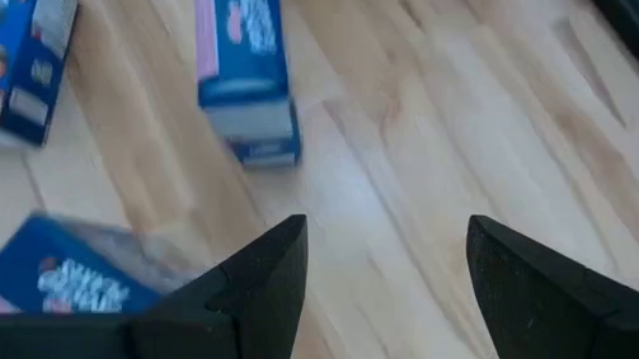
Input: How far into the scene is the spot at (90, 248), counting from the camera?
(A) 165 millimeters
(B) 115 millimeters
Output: A
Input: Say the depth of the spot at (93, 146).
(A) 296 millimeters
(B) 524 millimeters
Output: A
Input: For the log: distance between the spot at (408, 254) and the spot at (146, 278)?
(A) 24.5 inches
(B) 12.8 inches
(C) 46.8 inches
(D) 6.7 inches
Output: D
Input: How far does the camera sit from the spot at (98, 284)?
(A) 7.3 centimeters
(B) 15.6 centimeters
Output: B
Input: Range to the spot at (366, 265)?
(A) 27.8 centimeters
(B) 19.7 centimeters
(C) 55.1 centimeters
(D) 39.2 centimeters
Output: A
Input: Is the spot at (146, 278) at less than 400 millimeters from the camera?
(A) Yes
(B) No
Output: A
